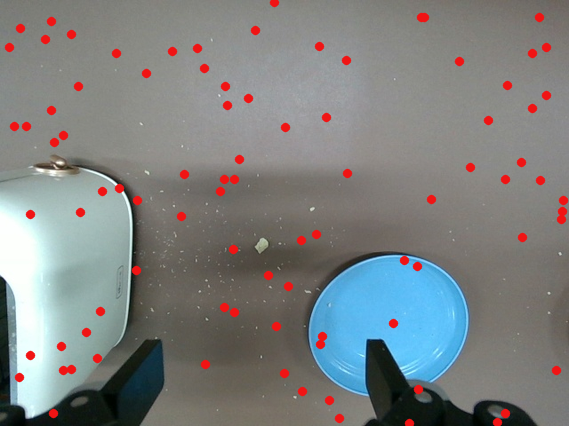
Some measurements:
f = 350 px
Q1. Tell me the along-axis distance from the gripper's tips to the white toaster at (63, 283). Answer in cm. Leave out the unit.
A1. 11.3

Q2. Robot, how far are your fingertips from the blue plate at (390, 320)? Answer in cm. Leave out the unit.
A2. 31.9

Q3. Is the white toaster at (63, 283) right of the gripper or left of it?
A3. left

